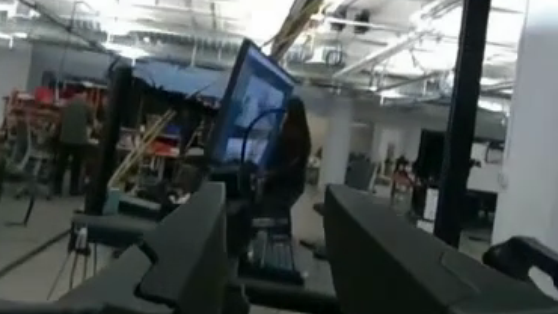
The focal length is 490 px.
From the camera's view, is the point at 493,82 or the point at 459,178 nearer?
the point at 459,178

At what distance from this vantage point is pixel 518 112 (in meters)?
4.03

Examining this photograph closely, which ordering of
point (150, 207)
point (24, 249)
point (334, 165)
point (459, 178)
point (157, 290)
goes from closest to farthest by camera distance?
point (157, 290)
point (459, 178)
point (150, 207)
point (24, 249)
point (334, 165)

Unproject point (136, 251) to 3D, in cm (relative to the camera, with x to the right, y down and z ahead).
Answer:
(-2.1, 1.4, 7.1)

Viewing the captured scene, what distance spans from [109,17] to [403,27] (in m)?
3.00

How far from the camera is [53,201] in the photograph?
459.4 centimetres

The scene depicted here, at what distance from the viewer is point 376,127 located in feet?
16.98

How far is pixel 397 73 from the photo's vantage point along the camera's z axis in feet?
16.96

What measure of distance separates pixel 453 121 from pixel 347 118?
4.33 meters

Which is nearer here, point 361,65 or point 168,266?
point 168,266

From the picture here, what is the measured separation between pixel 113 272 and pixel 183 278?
0.01 m

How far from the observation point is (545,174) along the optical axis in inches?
155.92

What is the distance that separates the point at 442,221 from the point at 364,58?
4431mm

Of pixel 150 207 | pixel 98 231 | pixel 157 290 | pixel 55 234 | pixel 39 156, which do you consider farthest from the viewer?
pixel 39 156

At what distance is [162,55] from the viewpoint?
4743 mm

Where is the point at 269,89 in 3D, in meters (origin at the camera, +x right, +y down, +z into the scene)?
(-0.030, -0.186, 1.342)

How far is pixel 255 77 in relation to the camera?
124.2 centimetres

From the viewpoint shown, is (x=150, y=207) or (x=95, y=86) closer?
(x=150, y=207)

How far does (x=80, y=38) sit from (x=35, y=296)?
2.79 metres

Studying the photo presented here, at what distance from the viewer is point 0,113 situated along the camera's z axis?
14.532ft

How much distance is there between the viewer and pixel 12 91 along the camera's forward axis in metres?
4.45

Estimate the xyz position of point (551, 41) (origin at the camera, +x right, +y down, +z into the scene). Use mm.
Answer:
(2126, -914, 3975)

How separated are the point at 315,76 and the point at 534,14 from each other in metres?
1.99
